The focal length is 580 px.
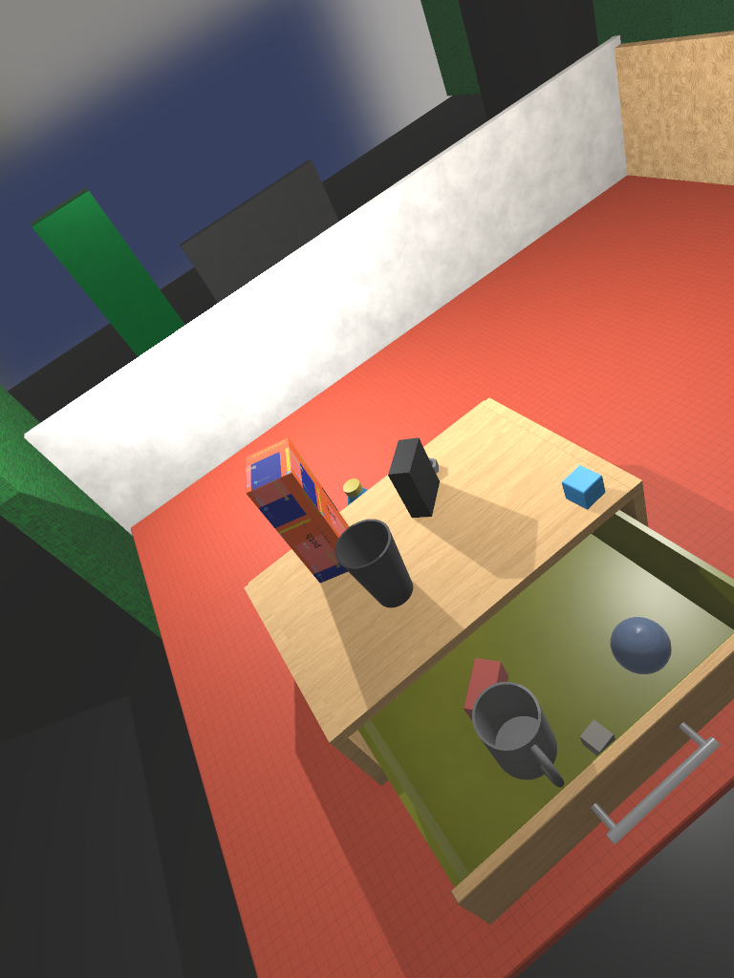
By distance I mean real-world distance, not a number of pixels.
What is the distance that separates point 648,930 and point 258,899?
29.22 inches

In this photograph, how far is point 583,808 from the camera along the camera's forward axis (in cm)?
57.8

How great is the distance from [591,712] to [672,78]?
1409 mm

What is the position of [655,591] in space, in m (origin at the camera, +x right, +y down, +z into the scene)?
(0.381, 0.136, 0.772)

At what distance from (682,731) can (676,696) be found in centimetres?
6.0

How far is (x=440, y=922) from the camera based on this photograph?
2.115ft

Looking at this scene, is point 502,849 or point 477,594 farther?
point 477,594

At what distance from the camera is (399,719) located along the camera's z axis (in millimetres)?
797

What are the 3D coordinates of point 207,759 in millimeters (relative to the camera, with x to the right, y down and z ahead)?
(-246, 418, 901)

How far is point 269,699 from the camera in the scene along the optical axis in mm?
929

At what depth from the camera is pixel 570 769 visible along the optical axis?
0.674 meters

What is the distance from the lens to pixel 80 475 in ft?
4.269

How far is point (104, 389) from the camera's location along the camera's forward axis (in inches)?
48.64

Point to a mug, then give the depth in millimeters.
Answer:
(512, 726), 727 millimeters

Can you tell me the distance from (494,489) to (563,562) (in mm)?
157

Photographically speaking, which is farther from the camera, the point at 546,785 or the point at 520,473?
the point at 520,473

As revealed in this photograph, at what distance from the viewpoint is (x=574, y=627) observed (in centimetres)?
78.4

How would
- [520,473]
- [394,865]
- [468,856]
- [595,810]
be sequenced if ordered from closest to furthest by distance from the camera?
[595,810], [468,856], [394,865], [520,473]
